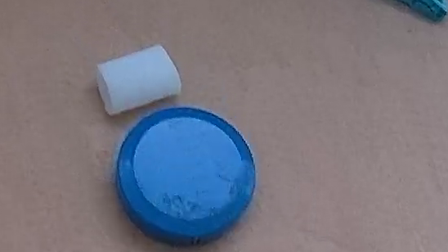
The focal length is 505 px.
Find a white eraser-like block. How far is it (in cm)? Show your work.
Pixel: (139, 78)
Opposite edges: (99, 91), (176, 67)
Span in pixels = sqrt((176 - 99)^2 + (91 - 67)^2) = 81 px
Real span ≈ 3.2 cm
Distance = focal length * real span / span in pixels = 505 * 3.2 / 81 = 20.0 cm
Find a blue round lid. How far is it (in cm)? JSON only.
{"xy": [186, 176], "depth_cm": 17.5}
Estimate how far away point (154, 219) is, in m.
0.167
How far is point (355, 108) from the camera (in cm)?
21.7
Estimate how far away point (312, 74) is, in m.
0.220
